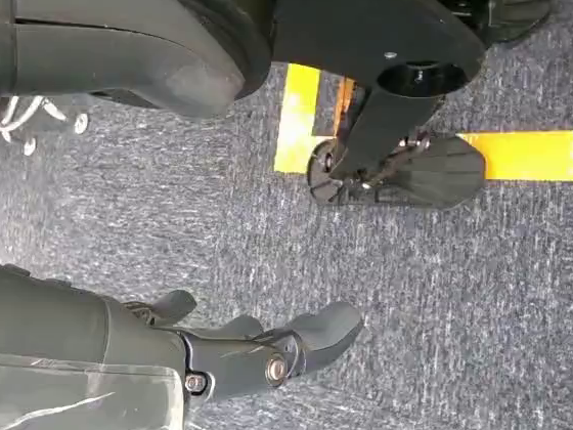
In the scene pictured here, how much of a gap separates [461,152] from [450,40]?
0.44 metres

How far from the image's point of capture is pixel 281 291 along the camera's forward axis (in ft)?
2.46

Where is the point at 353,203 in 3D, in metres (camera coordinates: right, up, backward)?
(0.101, 0.018, -0.693)

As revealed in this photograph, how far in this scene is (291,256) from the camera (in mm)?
750

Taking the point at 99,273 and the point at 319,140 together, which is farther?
the point at 99,273

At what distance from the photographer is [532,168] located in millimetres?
603

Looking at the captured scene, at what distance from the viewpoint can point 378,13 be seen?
0.20m

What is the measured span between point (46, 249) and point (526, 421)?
102.4 centimetres

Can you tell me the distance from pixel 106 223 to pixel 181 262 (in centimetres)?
24.0

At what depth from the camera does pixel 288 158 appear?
30.79 inches

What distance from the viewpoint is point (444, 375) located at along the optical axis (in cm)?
61.8

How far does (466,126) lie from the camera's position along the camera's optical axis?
0.65 meters

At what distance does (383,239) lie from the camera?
681mm

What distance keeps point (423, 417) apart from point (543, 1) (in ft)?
1.91

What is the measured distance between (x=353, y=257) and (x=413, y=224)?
10.3 cm

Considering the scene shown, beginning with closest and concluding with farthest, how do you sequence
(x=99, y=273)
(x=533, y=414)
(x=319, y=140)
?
1. (x=533, y=414)
2. (x=319, y=140)
3. (x=99, y=273)

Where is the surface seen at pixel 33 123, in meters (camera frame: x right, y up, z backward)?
(-0.696, 0.252, -1.146)

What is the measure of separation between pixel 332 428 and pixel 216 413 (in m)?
0.22

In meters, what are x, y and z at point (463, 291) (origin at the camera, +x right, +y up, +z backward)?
(0.235, -0.102, -0.621)

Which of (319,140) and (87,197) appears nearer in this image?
(319,140)

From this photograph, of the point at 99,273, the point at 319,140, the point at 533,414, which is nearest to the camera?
the point at 533,414

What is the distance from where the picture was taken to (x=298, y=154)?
30.45 inches

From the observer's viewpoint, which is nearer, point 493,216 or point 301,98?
point 493,216
